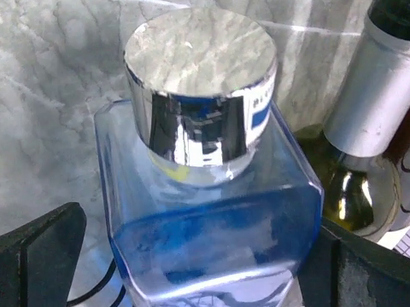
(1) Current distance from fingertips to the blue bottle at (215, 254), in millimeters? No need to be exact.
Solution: 52 mm.
